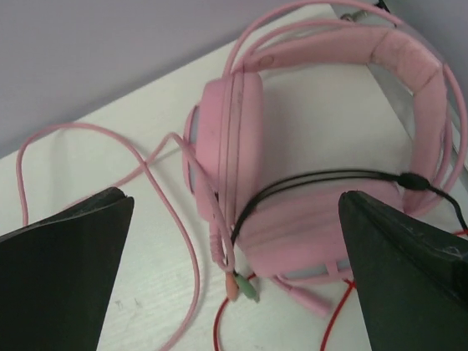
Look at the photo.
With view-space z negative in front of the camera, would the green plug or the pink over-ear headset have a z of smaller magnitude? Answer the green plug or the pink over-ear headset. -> the pink over-ear headset
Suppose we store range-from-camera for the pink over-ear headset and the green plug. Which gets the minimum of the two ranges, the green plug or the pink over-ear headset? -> the pink over-ear headset
